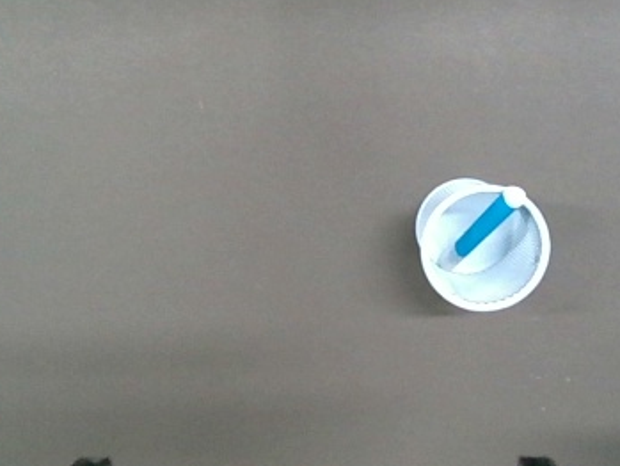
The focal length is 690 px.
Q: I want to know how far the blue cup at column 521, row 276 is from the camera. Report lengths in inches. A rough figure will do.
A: about 20 in
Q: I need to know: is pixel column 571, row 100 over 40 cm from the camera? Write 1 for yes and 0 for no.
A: 1
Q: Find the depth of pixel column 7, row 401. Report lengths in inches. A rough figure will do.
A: about 25 in
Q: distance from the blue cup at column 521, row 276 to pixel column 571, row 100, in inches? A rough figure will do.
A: about 6 in
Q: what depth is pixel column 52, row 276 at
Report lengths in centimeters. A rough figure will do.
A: about 61 cm
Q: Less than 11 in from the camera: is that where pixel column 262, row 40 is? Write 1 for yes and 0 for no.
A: 0
